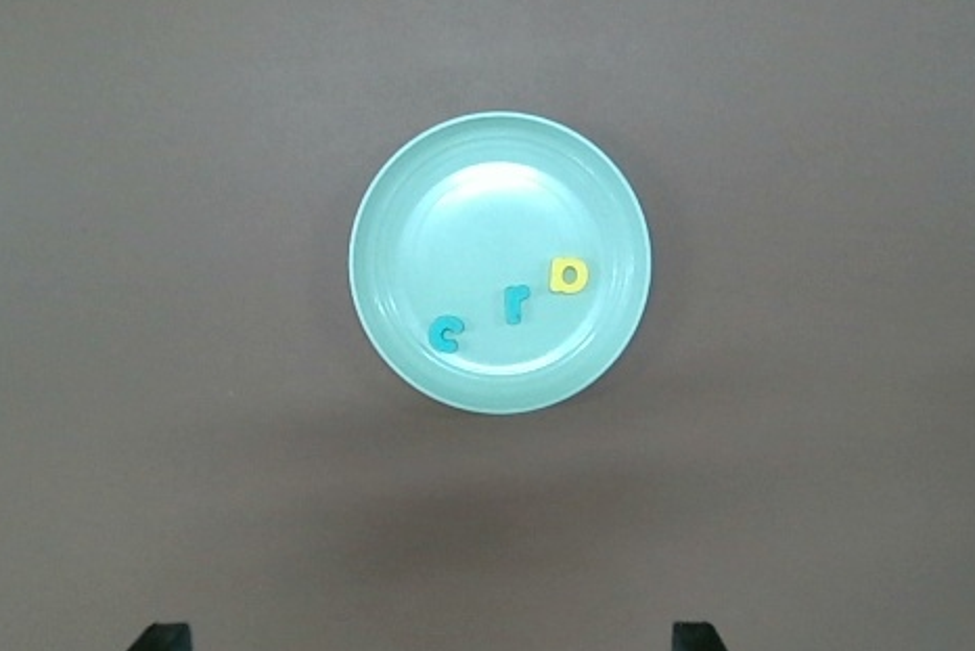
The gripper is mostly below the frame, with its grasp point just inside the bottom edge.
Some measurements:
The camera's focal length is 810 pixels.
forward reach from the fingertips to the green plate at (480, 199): 392 mm.
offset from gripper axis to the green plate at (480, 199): Right: 6 mm / up: 118 mm.
